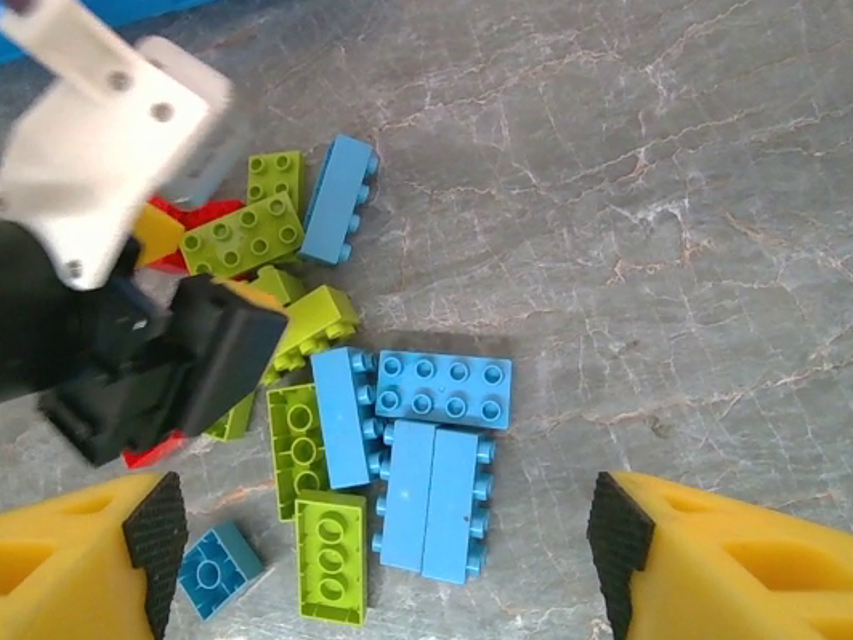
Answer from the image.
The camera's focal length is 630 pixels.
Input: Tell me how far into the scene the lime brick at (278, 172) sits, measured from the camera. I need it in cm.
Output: 35.3cm
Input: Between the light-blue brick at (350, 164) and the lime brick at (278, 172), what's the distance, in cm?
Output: 5.4cm
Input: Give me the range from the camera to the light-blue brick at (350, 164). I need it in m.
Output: 0.320m
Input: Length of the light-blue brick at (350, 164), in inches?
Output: 2.6in
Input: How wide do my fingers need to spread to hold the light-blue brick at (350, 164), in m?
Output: 0.025m
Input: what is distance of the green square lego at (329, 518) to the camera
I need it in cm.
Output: 28.7cm
